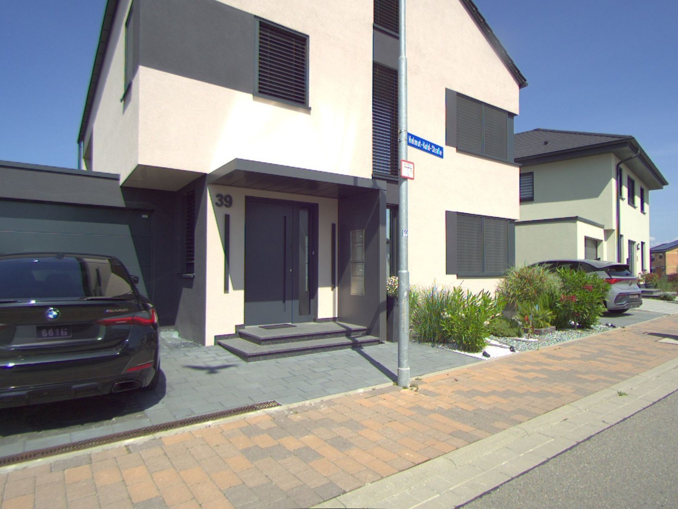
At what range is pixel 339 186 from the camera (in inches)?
321

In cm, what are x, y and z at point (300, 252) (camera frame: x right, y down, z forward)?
(-85, -4, 912)

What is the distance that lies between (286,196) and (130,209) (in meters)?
3.14

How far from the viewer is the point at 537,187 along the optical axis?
1877cm

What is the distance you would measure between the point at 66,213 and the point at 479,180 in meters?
9.26

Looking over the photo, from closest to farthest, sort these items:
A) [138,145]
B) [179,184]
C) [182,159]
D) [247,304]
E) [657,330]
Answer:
[138,145] → [182,159] → [247,304] → [179,184] → [657,330]

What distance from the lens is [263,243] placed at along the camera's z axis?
24.7 feet

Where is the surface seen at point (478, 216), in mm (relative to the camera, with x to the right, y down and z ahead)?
(3633, -960, 10870)

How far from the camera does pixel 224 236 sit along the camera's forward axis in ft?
22.6

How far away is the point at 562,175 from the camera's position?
1807 cm

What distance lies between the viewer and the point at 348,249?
791 centimetres

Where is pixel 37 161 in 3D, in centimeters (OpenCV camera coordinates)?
(-510, -151, 706)

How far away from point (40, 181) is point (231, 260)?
11.5ft

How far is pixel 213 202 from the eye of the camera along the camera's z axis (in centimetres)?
680

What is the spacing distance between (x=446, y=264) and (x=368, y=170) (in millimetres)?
3036

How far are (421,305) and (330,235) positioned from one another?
7.01 ft

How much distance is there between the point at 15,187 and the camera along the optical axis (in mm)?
6900

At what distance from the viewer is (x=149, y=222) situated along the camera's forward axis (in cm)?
823

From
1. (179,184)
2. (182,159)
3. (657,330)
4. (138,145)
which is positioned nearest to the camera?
(138,145)

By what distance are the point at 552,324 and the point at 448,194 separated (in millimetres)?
3681

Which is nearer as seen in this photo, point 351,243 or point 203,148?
point 203,148

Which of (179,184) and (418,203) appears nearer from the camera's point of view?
(179,184)

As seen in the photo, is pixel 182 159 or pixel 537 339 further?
pixel 537 339
